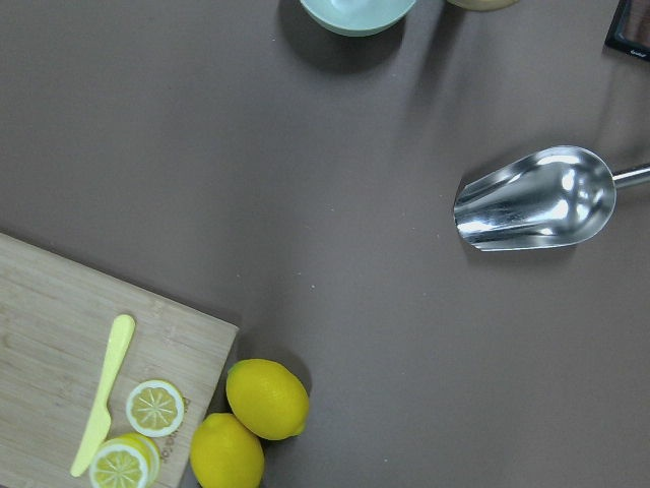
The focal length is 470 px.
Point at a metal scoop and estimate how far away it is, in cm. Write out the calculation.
Location: (551, 198)
Opposite edges: (549, 149), (555, 246)
Size in pixels = √((555 − 549)² + (246 − 149)²) = 97 px
True size ≈ 9.7 cm
Depth = focal length × true size / size in pixels = 470 × 9.7 / 97 = 47.0 cm
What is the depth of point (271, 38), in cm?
49.5
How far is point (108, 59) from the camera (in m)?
0.494
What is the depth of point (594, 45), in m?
0.499
